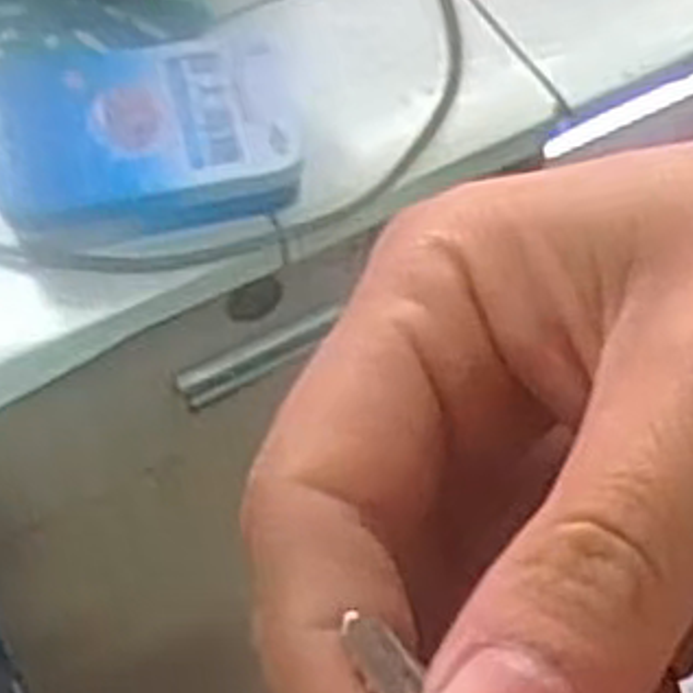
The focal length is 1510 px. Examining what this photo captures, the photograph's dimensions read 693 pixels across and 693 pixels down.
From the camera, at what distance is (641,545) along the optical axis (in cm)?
14.3

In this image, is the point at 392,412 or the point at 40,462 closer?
the point at 392,412

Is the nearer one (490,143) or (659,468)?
(659,468)

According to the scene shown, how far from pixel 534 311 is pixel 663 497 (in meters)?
0.030

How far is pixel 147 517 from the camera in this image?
66.5 centimetres

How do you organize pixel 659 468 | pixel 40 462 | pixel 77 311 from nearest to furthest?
pixel 659 468 < pixel 77 311 < pixel 40 462

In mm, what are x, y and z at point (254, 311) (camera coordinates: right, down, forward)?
(-35, -13, 586)

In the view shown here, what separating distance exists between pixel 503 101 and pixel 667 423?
1.407 feet

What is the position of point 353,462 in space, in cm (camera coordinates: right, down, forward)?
(0.1, 1.2, 15.9)

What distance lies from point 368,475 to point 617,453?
27 mm

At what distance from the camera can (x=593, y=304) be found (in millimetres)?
165

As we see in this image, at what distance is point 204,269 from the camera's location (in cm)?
52.1

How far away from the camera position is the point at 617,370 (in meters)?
0.161

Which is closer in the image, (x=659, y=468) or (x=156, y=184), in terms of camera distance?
(x=659, y=468)

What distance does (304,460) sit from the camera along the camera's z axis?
159mm

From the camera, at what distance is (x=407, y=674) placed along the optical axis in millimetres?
144

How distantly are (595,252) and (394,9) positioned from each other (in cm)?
43.8

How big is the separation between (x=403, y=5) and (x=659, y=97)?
10.7 cm

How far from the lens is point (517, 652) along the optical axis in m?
0.140

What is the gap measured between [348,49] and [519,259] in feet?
1.367

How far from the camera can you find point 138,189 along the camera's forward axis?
0.520m

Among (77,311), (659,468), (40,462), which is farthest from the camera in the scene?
(40,462)

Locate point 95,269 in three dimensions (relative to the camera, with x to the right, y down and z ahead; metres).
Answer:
(-0.084, -0.025, 0.522)
